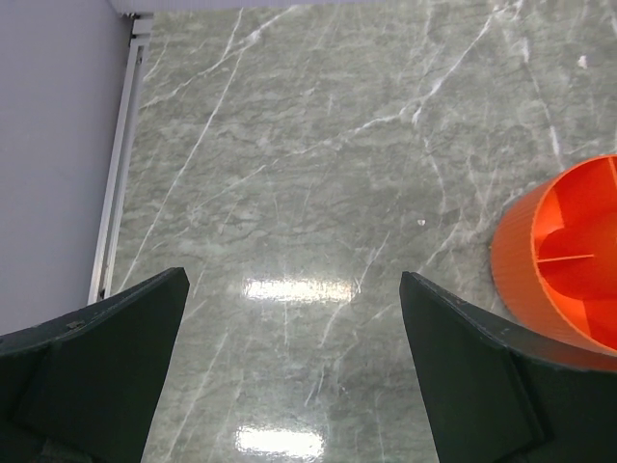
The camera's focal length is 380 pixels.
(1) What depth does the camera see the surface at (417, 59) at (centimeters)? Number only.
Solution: 42.4
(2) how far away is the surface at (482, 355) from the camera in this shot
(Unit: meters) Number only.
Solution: 0.081
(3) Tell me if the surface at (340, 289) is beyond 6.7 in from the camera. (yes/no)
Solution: yes
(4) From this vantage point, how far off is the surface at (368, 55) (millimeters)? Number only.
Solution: 431
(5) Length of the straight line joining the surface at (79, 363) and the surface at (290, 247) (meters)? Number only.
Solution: 0.311
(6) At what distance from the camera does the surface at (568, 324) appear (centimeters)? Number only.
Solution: 26.0
